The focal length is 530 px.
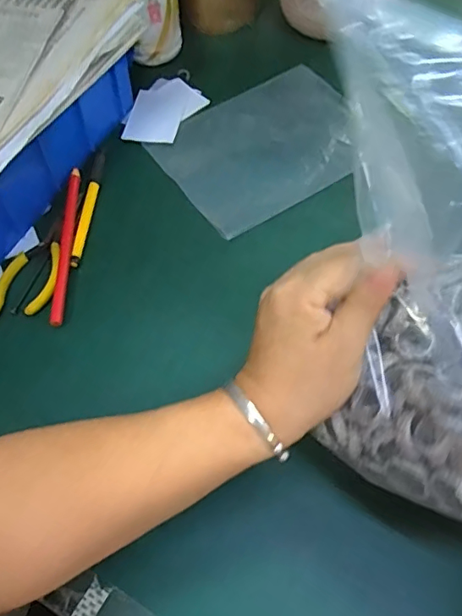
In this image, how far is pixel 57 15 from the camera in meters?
0.447

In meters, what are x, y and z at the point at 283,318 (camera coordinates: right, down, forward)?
(0.026, 0.005, 0.268)

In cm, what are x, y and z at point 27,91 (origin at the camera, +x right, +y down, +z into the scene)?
(-15.5, -16.5, 40.3)

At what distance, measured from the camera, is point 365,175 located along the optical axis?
24.5 centimetres

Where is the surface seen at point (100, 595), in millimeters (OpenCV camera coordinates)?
(-81, 177, 318)

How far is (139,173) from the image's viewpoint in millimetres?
495

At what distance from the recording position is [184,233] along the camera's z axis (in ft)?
1.518

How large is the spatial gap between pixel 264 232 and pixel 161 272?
0.097 meters

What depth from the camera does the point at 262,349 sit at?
273 millimetres

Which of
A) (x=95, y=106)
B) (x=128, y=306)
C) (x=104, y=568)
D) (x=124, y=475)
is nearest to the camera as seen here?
(x=124, y=475)

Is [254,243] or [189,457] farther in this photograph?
[254,243]

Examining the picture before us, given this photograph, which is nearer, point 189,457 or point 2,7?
point 189,457

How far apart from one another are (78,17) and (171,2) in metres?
0.125

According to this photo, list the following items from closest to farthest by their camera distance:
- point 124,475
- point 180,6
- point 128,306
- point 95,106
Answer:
point 124,475 → point 128,306 → point 95,106 → point 180,6

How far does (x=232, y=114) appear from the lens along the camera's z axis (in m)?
0.527

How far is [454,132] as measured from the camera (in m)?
0.201

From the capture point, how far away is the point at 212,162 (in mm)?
498

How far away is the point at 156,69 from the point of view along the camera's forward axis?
1.906 ft

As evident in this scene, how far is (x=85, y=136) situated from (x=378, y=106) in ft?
1.082

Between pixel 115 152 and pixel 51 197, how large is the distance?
8.0 cm

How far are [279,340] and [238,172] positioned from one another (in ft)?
0.868

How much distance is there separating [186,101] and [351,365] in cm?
37.7
